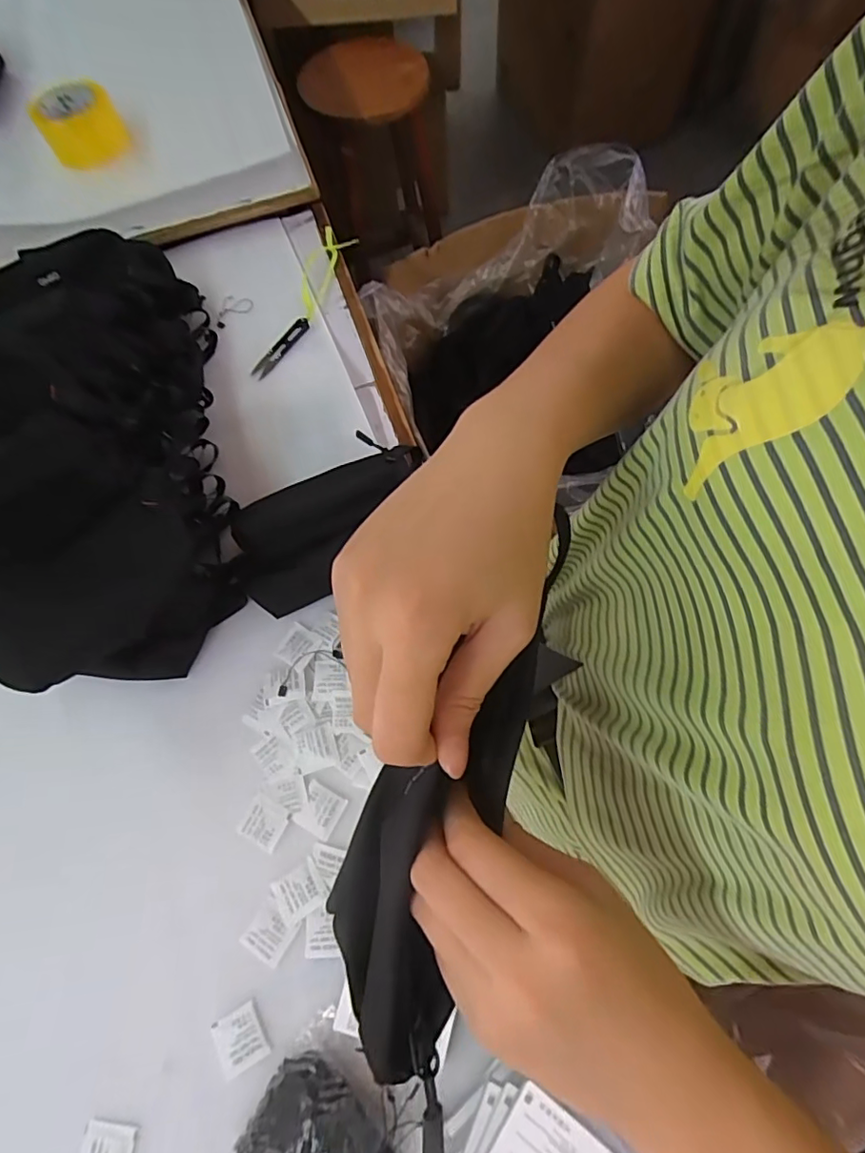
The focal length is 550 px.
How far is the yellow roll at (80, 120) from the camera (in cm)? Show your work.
Opposite edges: (58, 85), (107, 166)
Physical size ≈ 13.7 cm
Apparent size = √((107 - 58)² + (166 - 85)²) = 95 px
Depth = focal length · physical size / apparent size = 550 · 13.7 / 95 = 79.3 cm
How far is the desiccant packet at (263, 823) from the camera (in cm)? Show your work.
Opposite edges: (277, 802), (252, 843)
Physical size ≈ 4.4 cm
Apparent size = √((277 - 252)² + (843 - 802)²) = 48 px
Depth = focal length · physical size / apparent size = 550 · 4.4 / 48 = 50.4 cm
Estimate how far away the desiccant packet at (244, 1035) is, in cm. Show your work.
Opposite edges: (228, 1013), (249, 1069)
Physical size ≈ 4.8 cm
Apparent size = √((249 - 228)² + (1069 - 1013)²) = 60 px
Depth = focal length · physical size / apparent size = 550 · 4.8 / 60 = 44.0 cm
